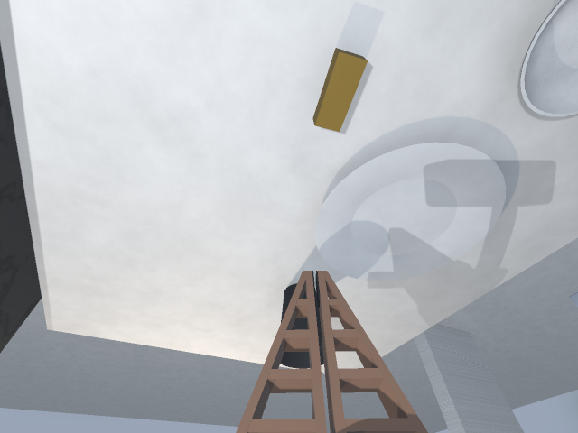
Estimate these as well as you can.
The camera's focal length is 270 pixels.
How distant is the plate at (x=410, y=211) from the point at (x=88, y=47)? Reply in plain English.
Somewhere around 39.3 cm.
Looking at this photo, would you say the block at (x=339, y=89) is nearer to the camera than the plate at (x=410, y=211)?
Yes.
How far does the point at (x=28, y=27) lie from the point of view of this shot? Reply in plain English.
Looks like 22.8 cm.
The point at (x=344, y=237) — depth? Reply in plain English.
Close to 39.3 cm.
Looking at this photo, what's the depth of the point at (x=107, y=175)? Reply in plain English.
The camera is 32.3 cm from the point at (x=107, y=175).
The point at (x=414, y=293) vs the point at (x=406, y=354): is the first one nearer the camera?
Yes.
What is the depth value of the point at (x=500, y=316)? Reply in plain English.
202.7 cm.
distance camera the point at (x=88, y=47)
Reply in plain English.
The depth is 23.8 cm.
